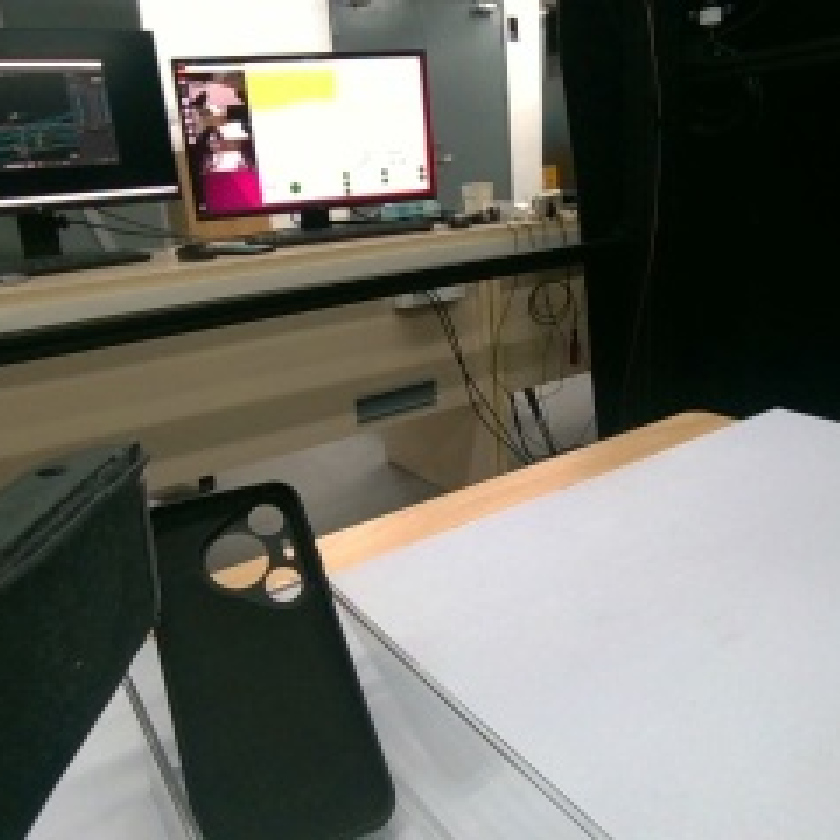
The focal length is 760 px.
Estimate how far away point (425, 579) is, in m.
0.506
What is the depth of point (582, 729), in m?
0.360
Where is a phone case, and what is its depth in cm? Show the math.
Position in the image: (274, 729)
Edges: (170, 693), (347, 649)
Span in pixels = √((347 − 170)² + (693 − 649)²) = 182 px
Physical span ≈ 7.7 cm
Depth = focal length × physical span ÷ span in pixels = 760 × 7.7 ÷ 182 = 32.2 cm
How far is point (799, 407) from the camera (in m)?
1.584
